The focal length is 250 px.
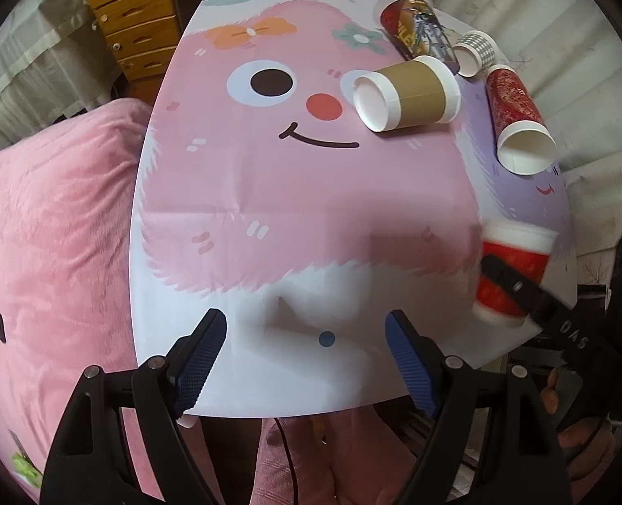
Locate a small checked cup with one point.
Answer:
[476, 53]

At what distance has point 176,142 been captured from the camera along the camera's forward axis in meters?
0.20

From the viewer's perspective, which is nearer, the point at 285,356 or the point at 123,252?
the point at 285,356

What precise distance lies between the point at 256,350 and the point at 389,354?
0.12m

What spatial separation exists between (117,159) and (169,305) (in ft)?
1.08

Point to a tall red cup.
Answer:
[518,120]

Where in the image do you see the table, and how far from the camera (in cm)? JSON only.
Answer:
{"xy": [314, 213], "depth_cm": 21.4}

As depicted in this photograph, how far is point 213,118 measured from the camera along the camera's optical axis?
0.682 feet

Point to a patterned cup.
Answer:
(415, 26)

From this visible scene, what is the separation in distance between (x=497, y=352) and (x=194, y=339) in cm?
34.1

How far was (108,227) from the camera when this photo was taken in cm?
30.9

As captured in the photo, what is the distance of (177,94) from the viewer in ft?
0.67

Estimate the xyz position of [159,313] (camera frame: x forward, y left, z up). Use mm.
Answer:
(184, 131, -54)

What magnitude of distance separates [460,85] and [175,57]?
0.41 meters

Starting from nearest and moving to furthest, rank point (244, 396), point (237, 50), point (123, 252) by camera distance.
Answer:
point (244, 396), point (237, 50), point (123, 252)

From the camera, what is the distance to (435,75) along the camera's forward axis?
17.0 cm

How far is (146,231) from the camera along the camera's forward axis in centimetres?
18.9

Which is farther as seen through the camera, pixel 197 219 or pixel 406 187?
pixel 406 187

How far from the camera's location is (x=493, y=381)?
0.06 meters

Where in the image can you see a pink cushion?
[58, 245]

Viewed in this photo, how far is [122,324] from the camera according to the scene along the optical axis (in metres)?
0.29

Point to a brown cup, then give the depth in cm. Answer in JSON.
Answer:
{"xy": [409, 95], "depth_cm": 18.2}

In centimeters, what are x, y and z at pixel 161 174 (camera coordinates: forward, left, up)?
(19.5, 14.0, 7.1)
